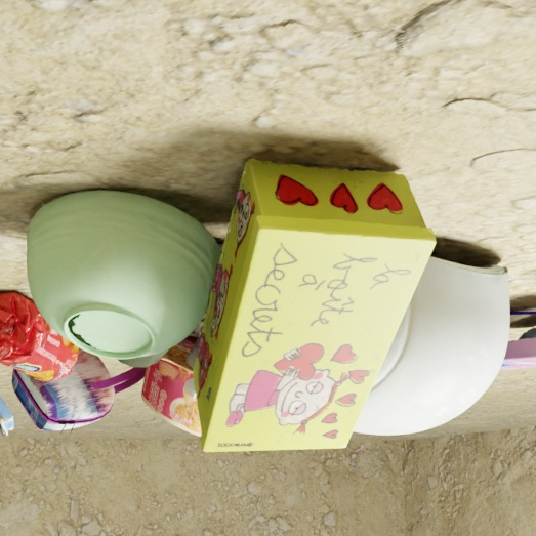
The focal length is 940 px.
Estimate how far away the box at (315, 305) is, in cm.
67.0
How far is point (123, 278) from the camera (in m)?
0.660
